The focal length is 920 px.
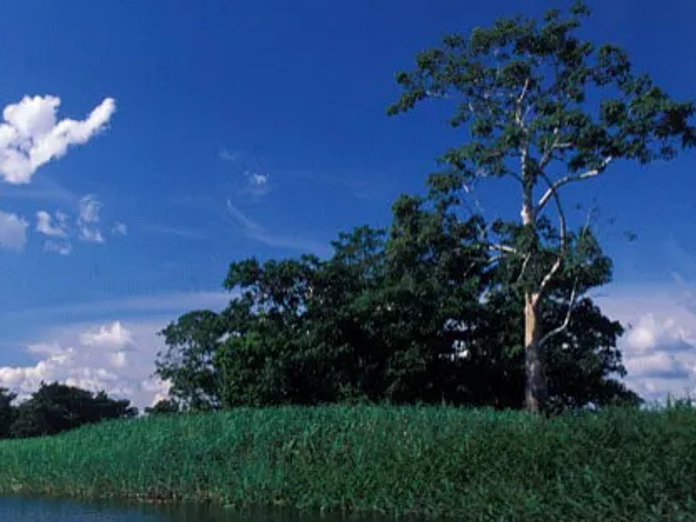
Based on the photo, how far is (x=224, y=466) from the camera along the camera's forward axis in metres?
30.6

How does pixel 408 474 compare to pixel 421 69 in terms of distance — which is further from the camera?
pixel 421 69

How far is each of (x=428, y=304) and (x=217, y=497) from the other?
15.5 m

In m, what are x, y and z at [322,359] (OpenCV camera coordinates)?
(-1.14, 4.36, 40.73)

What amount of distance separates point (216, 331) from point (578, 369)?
66.5 ft

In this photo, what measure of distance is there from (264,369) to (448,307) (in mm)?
8804

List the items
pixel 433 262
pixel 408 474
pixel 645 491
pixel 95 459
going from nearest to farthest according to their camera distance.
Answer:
pixel 645 491
pixel 408 474
pixel 95 459
pixel 433 262

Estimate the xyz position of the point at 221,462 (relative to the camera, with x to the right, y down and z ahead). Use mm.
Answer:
(-4313, 6861, 30913)

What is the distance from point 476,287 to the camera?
138ft

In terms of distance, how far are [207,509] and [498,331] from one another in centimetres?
1945

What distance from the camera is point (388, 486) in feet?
87.8

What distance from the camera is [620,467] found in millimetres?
22680

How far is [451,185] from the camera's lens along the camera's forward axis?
38672 mm

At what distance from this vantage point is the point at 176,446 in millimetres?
32158

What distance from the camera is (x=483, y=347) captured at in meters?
43.6

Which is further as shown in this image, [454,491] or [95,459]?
[95,459]

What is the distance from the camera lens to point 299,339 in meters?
41.3

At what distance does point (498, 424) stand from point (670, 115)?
1636 centimetres

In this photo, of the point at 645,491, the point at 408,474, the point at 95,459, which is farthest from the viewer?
the point at 95,459

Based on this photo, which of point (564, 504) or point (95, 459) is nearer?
point (564, 504)

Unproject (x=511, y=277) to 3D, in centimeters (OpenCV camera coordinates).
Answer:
(657, 68, 3825)

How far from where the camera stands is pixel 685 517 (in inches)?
830

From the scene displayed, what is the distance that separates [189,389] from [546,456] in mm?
36972
